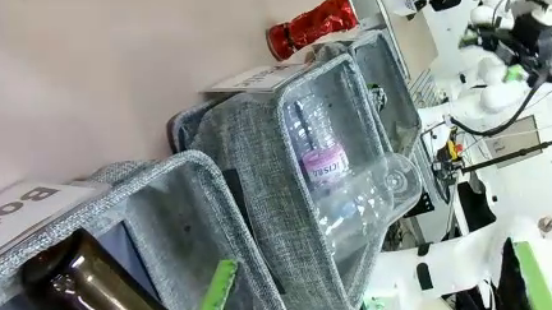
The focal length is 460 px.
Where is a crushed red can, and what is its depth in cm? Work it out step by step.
Position in the image: (335, 15)
Edges: (268, 46), (352, 7)
Apparent size = √((352 − 268)² + (46 − 7)²) = 93 px
Physical size ≈ 12.6 cm
Distance = focal length × physical size / apparent size = 460 × 12.6 / 93 = 62.3 cm
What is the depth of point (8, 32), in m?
0.283
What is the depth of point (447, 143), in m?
2.280
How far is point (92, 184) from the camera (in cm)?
24.9
